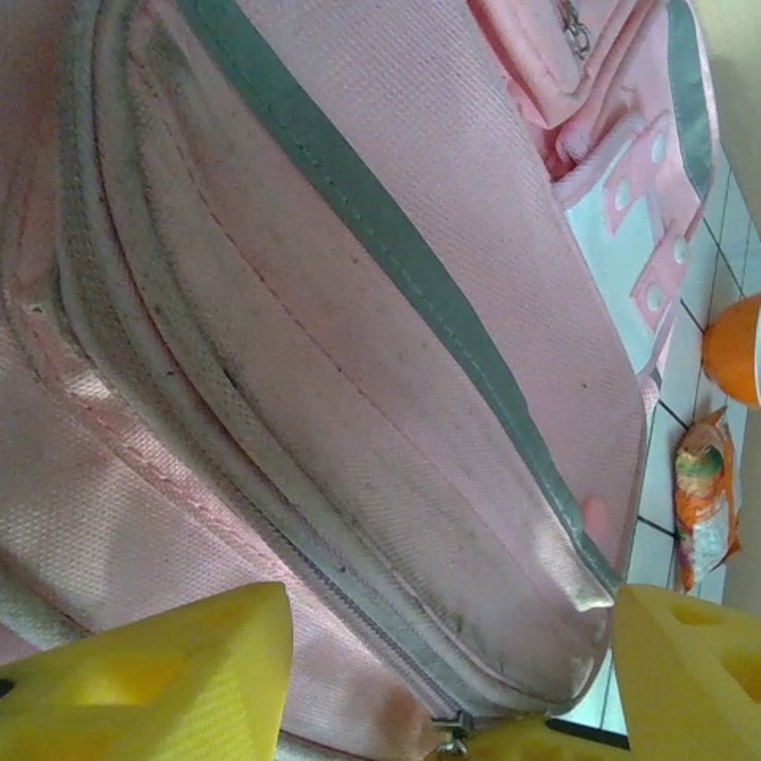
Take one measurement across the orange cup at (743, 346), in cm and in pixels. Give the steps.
Actual size ≈ 10.0 cm
Edge pixels: (743, 298), (743, 403)
Size in the image = 403 − 298 = 105 px
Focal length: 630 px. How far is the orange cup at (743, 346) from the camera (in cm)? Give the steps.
Distance = focal length × actual size ÷ size in the image = 630 × 10.0 ÷ 105 = 60.0 cm
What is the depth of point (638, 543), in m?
0.51
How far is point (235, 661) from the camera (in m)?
0.07
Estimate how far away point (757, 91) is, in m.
0.61
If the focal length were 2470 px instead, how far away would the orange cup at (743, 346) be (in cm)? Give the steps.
Distance = focal length × actual size ÷ size in the image = 2470 × 10.0 ÷ 105 = 235.2 cm
